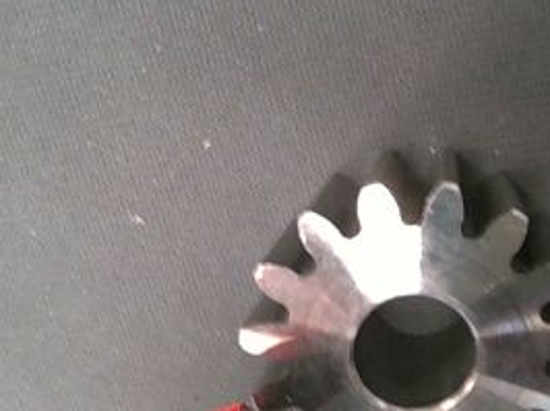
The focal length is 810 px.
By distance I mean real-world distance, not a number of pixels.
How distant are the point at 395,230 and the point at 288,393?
0.025 meters

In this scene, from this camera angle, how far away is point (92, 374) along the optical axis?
130 mm

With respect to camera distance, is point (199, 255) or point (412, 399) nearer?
point (412, 399)

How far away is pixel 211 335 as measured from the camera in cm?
12.5

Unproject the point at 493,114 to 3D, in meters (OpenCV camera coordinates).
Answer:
(0.030, -0.013, 0.110)

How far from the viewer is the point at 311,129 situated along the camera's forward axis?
11.5cm

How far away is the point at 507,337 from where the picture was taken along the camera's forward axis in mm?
91

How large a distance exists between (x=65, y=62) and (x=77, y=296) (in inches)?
1.36

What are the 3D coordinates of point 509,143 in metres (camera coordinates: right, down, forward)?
(0.033, -0.009, 0.110)

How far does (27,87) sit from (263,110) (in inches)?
1.33

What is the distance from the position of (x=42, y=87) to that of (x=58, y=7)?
12mm

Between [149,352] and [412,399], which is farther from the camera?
[149,352]

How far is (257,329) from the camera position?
10.0 centimetres

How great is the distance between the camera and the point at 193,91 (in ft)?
0.386

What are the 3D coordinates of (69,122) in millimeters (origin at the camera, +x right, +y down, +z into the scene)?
(-29, -12, 122)

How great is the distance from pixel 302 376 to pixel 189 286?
0.031 metres

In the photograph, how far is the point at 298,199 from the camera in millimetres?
118

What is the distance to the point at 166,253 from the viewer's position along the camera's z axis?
0.405 feet

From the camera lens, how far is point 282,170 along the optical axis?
0.386 ft
